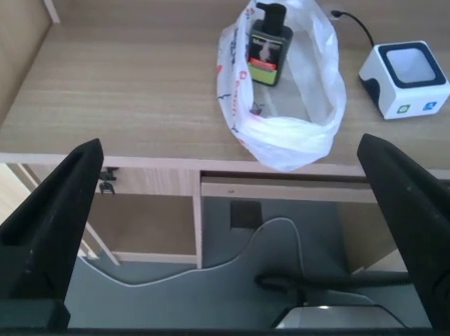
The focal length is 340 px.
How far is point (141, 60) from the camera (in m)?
0.59
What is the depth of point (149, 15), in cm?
67.0
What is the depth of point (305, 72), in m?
0.56
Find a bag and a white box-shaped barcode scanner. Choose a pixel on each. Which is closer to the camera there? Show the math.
Bag: at (284, 132), depth ≈ 40.8 cm
White box-shaped barcode scanner: at (404, 80), depth ≈ 48.4 cm
Depths: 40.8 < 48.4
Closer to the camera: bag
